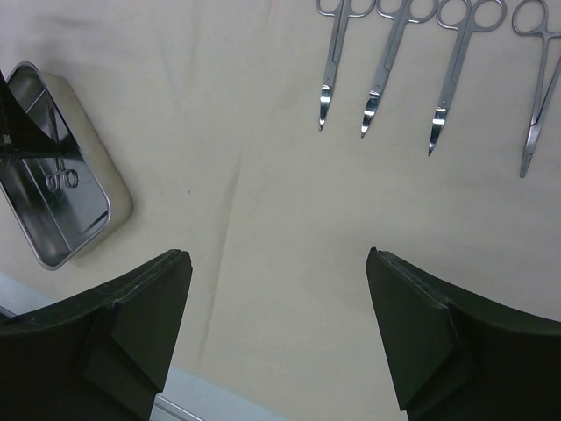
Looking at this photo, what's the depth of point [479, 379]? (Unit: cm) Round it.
approx. 7 centimeters
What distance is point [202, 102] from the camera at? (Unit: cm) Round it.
approx. 39 centimeters
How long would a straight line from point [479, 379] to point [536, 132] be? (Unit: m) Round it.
approx. 0.29 meters
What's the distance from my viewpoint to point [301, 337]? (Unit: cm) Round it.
approx. 37 centimeters
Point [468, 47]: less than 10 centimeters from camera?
nope
